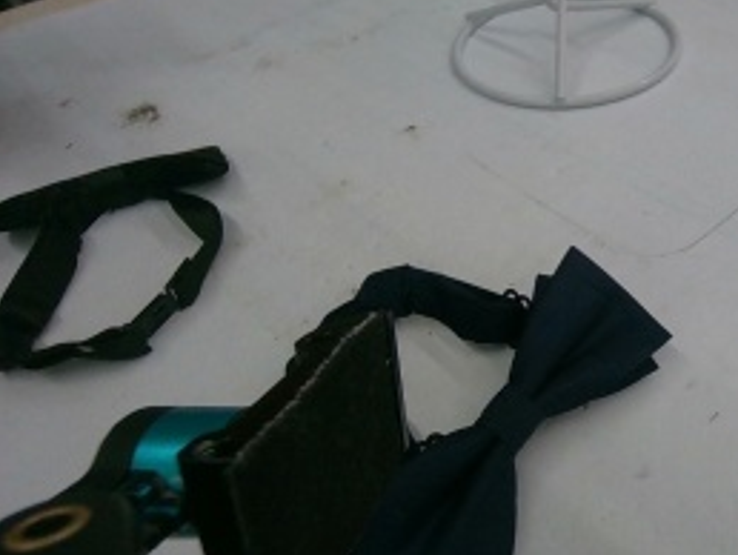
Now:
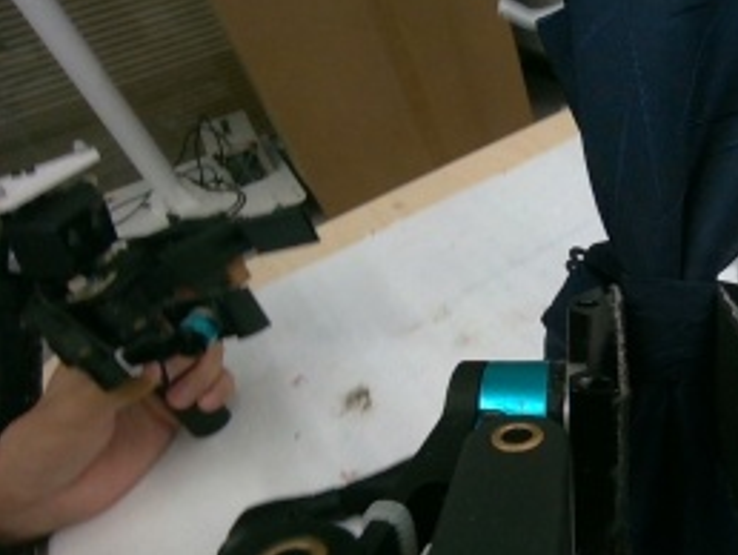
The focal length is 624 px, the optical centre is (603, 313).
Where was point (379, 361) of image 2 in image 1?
[166, 84]
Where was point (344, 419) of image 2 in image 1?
[127, 130]
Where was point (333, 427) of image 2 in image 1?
[113, 137]
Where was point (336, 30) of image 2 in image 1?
out of view
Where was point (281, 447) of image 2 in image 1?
[50, 156]
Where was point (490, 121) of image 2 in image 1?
out of view
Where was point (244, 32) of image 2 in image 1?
out of view
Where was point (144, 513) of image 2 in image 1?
out of view
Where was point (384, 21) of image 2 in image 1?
out of view
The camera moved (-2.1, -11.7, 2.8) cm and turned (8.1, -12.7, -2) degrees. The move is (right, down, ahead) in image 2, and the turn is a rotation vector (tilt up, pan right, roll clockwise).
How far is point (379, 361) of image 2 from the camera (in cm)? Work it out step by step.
In image 1: (166, 84)
Lens distortion: small
Corrected for the turn = (166, 84) rotated by (-8.1, 12.7, 2) degrees = (364, 189)
Disparity in y = 189 - 361 = -172 px
Pixels from centre = 189 - 313 = -124 px
Depth = (focal length * move down - pixels from centre * move ahead) / disparity = (624 * (-11.7) - (-124) * 2.8) / (-172) = (-7300.8 - (-347.2)) / (-172) = -6953.6 / (-172) = 40.4 cm
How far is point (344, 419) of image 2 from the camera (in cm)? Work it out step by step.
In image 1: (127, 130)
Lens distortion: small
Corrected for the turn = (127, 130) rotated by (-8.1, 12.7, 2) degrees = (331, 227)
Disparity in y = 227 - 419 = -192 px
Pixels from centre = 227 - 313 = -86 px
Depth = (focal length * move down - pixels from centre * move ahead) / disparity = (624 * (-11.7) - (-86) * 2.8) / (-192) = (-7300.8 - (-240.8)) / (-192) = -7060 / (-192) = 36.8 cm
